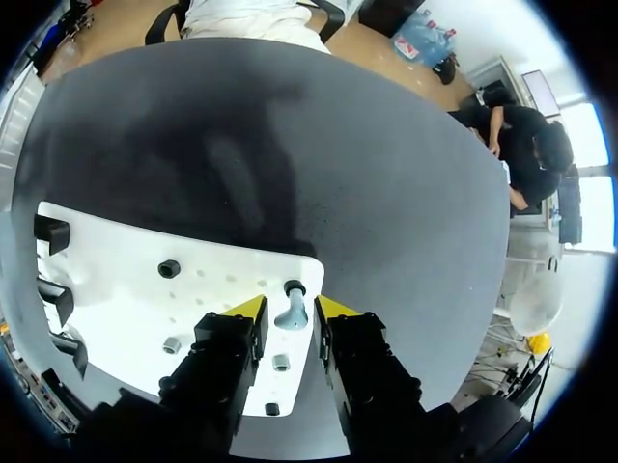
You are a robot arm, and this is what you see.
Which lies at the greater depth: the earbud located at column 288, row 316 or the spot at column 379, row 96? Looks like the spot at column 379, row 96.
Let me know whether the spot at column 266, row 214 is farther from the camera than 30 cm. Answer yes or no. No
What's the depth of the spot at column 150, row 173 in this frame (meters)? Approximately 0.116 m.
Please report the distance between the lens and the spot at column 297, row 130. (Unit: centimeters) About 13.8 cm.
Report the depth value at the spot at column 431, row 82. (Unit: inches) Its depth is about 44.3 in.
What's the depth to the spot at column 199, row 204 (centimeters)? Its depth is about 12.4 cm.
